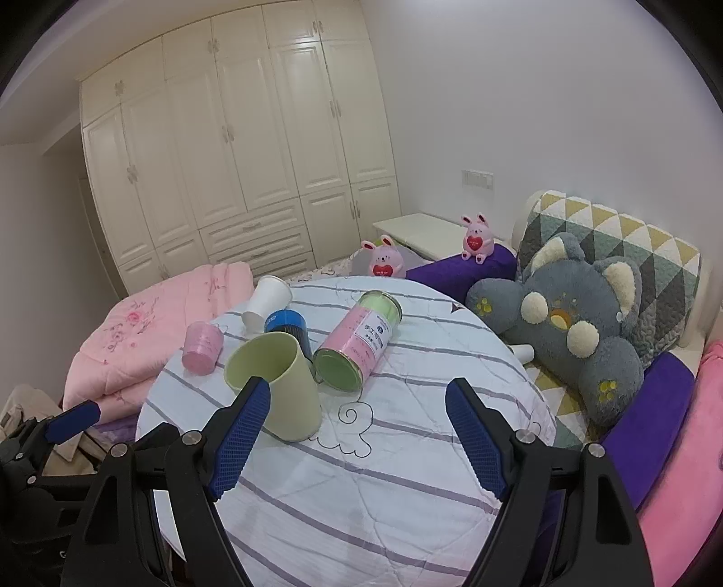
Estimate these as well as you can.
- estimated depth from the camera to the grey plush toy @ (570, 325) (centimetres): 55.7
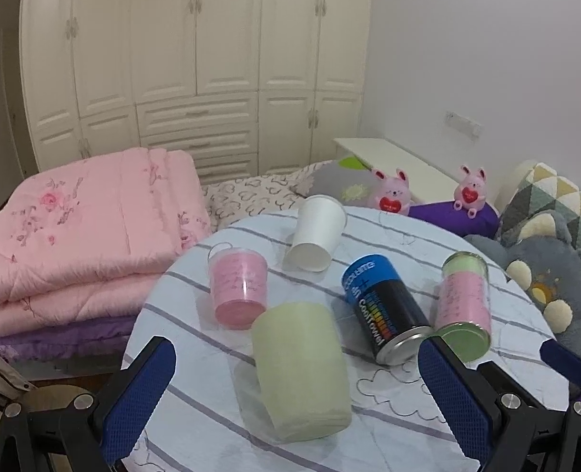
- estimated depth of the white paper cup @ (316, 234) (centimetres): 36.1
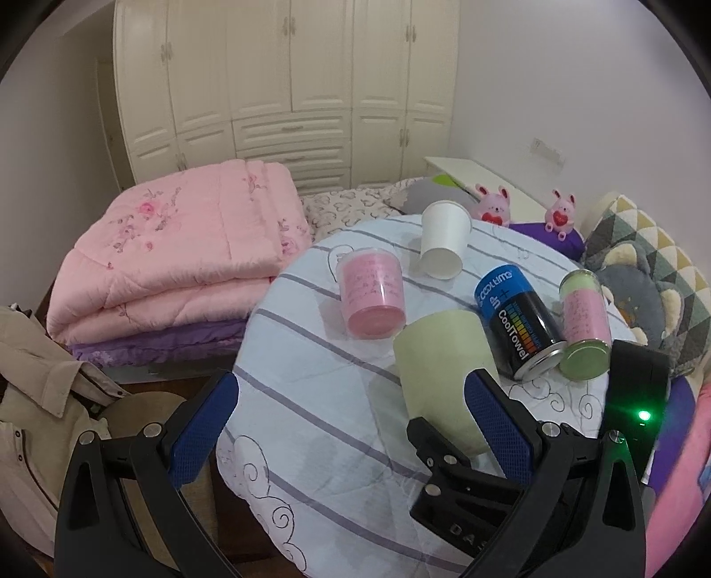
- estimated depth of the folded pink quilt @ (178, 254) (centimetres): 61.9
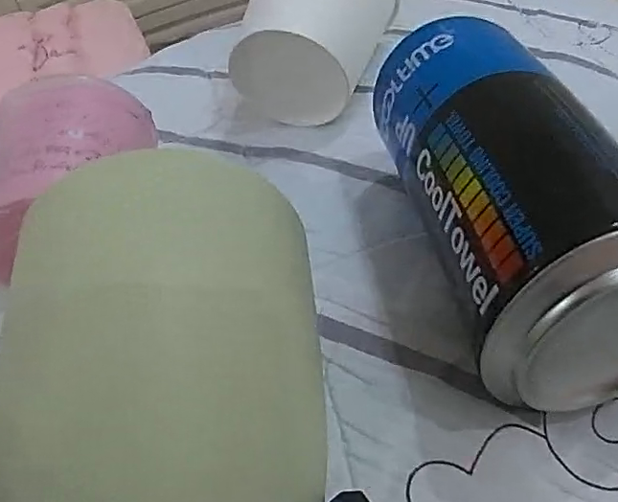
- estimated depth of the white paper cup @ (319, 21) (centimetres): 23.2
